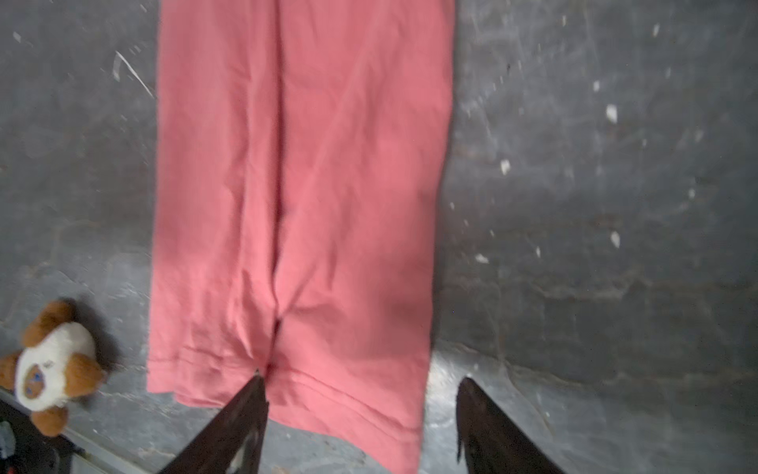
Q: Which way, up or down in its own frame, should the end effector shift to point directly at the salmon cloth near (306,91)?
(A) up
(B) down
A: A
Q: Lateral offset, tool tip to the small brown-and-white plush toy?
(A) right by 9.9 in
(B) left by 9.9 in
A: B
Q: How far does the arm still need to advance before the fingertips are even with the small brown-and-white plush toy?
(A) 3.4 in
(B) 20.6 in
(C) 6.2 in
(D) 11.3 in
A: A
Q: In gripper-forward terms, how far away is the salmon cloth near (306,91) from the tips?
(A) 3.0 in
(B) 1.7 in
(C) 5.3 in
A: C
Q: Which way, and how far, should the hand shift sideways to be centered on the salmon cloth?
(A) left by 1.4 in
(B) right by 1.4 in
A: A
